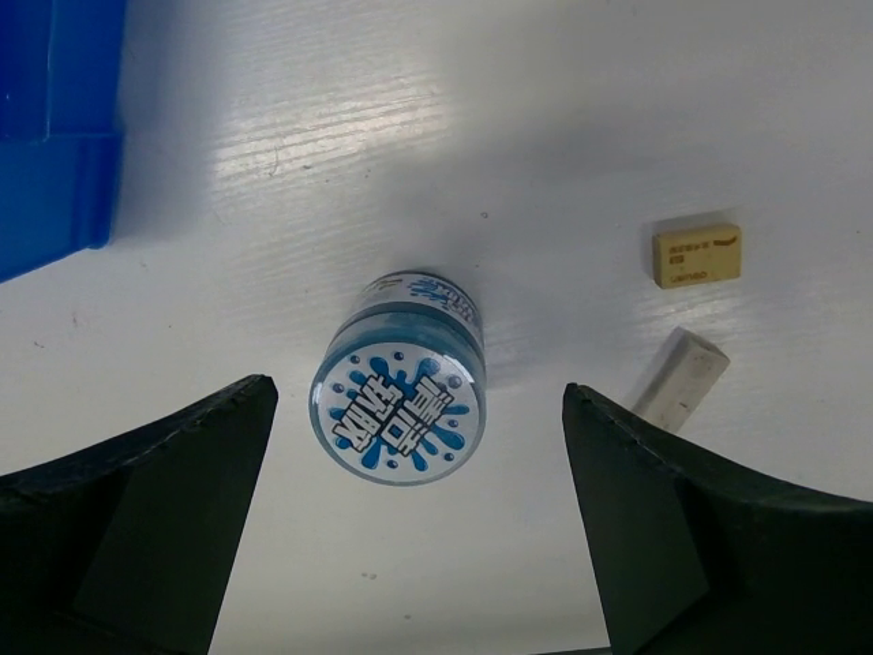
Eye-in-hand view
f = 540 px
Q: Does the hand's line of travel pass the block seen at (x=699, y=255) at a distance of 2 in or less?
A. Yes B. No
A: B.
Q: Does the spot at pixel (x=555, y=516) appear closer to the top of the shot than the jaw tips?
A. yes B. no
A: B.
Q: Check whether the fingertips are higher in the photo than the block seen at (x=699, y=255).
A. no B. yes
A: A.
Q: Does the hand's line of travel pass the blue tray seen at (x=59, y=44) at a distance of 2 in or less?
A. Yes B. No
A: B.
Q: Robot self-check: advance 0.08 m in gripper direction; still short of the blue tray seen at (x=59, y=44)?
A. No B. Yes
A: B.
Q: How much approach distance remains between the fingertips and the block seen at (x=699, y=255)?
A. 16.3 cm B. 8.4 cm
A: B.
